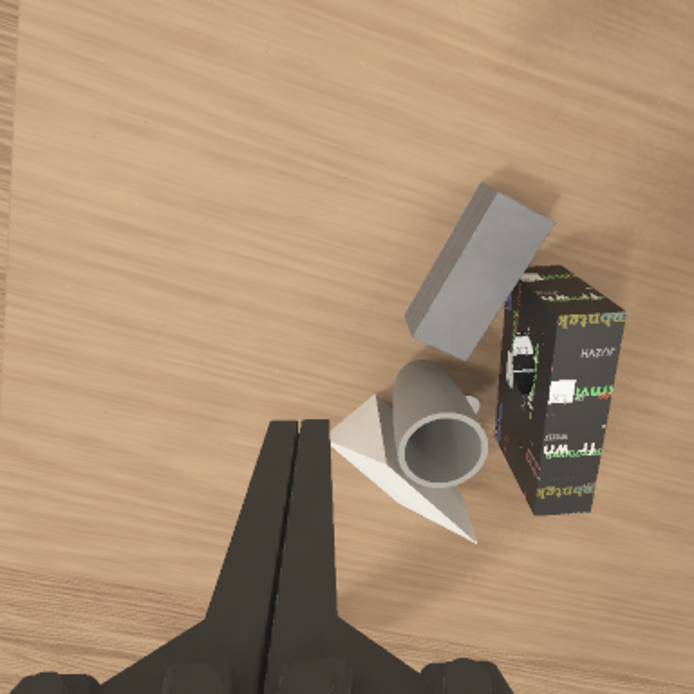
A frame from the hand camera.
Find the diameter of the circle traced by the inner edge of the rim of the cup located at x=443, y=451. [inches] 2 inches
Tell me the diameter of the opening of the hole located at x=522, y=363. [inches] 2 inches
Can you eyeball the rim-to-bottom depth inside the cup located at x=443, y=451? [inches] 3 inches
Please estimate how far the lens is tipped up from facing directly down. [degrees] 25 degrees
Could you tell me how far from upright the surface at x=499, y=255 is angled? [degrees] 90 degrees
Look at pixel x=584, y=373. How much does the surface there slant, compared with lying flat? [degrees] 0 degrees
